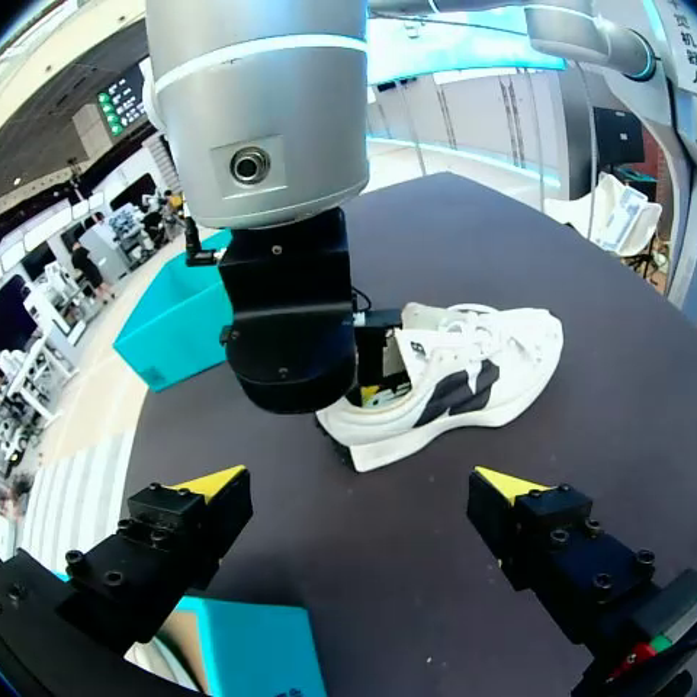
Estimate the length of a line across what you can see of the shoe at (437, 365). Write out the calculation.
Real size ~ 12.9 cm
Edge pixels: (416, 303), (458, 427)
Size in pixels = sqrt((458 - 416)**2 + (427 - 303)**2) = 131 px
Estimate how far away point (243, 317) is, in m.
0.161
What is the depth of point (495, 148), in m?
3.225
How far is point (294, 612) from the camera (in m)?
0.208
